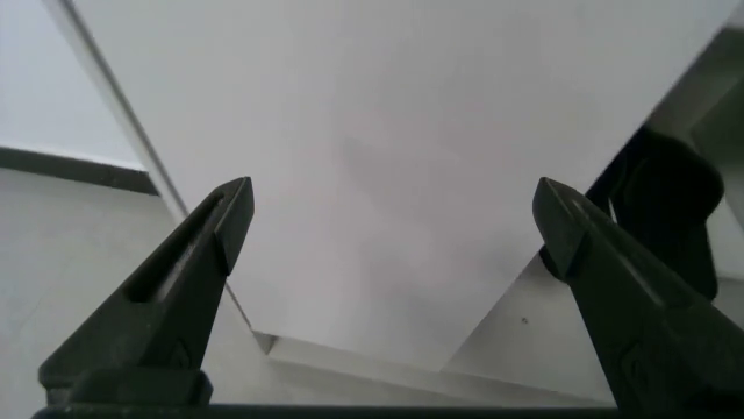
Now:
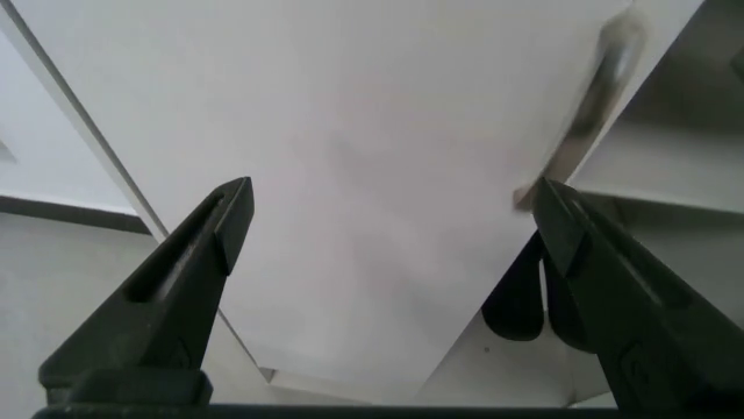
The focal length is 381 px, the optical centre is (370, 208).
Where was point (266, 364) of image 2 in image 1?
[259, 328]
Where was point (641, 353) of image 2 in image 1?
on the gripper
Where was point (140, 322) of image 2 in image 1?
on the gripper
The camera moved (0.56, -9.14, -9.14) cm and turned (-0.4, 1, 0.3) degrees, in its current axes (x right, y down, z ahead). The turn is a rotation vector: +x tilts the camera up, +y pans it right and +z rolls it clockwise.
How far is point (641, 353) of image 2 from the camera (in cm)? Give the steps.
In image 1: it moves with the camera, so can't triangulate
Depth by eye: about 7.6 cm
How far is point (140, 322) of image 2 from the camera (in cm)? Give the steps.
In image 1: it moves with the camera, so can't triangulate
Depth by eye: about 6.9 cm
